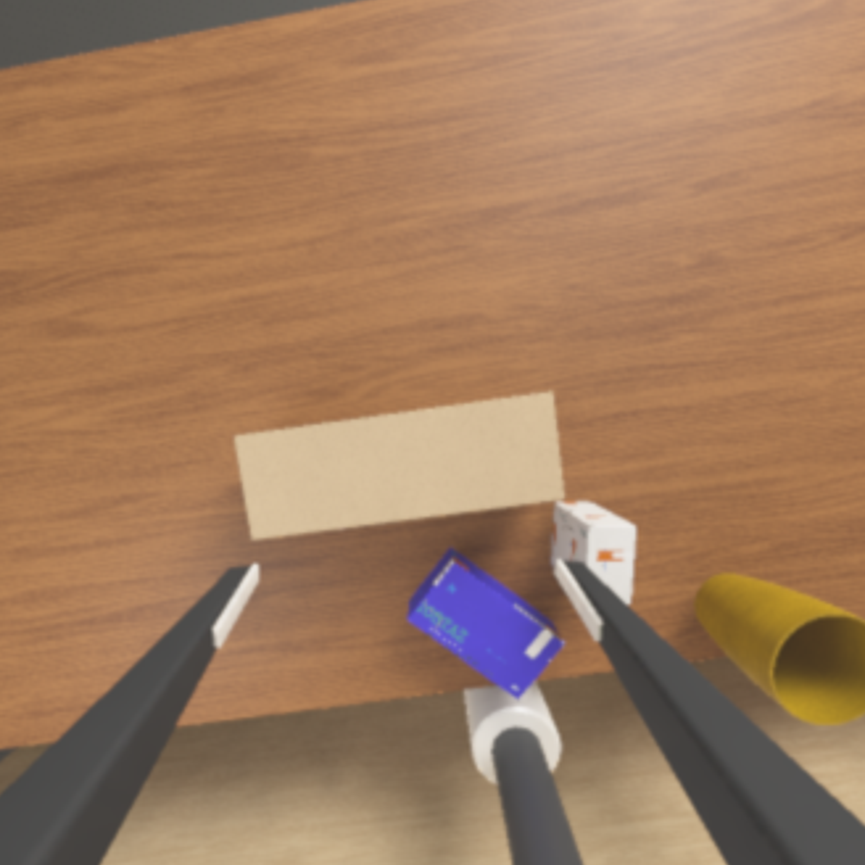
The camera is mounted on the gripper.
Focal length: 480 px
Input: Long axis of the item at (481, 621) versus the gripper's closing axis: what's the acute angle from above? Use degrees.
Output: Around 37 degrees.
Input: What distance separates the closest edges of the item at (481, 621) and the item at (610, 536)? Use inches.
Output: Around 2 in.
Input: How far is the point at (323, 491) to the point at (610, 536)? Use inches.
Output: Around 9 in.
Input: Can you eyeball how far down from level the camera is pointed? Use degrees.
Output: Around 88 degrees.
